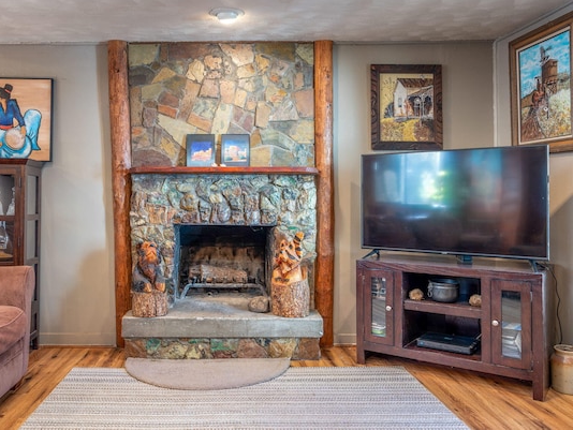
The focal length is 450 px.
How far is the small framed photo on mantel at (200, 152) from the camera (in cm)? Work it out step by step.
Endpoints: (199, 133), (199, 166)
True size ≈ 25.2 cm
Size in pixels = 166 - 133 = 33 px
Depth = focal length · true size / size in pixels = 450 · 25.2 / 33 = 343.6 cm
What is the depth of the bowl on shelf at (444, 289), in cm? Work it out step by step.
Endpoints: (427, 290), (458, 290)
True size ≈ 20.2 cm
Size in pixels = 458 - 427 = 31 px
Depth = focal length · true size / size in pixels = 450 · 20.2 / 31 = 293.2 cm
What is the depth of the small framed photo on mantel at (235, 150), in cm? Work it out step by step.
Endpoints: (234, 133), (234, 166)
True size ≈ 24.9 cm
Size in pixels = 166 - 133 = 33 px
Depth = focal length · true size / size in pixels = 450 · 24.9 / 33 = 339.5 cm
